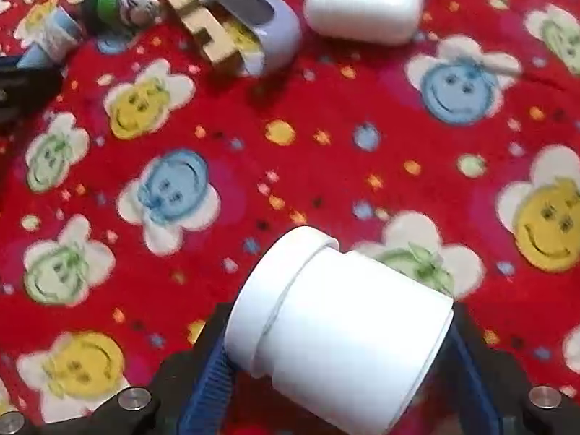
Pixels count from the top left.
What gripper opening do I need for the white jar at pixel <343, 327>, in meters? approximately 0.044 m
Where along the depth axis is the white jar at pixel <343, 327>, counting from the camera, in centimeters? approximately 9.1 cm
